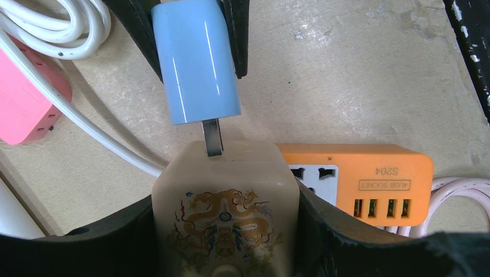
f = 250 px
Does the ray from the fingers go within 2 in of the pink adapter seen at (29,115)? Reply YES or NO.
NO
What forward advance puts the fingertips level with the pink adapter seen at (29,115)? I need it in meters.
0.038
